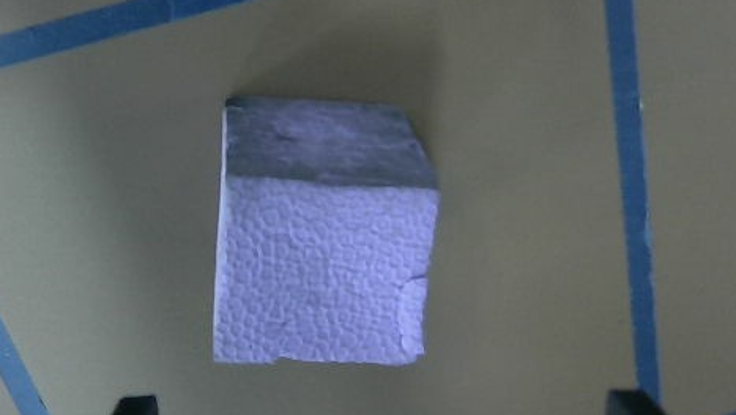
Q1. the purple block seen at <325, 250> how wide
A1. I'd estimate 5.7 cm.

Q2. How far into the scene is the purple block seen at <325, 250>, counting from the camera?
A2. Roughly 19.3 cm from the viewpoint.

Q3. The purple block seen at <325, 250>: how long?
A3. Somewhere around 8.2 cm.

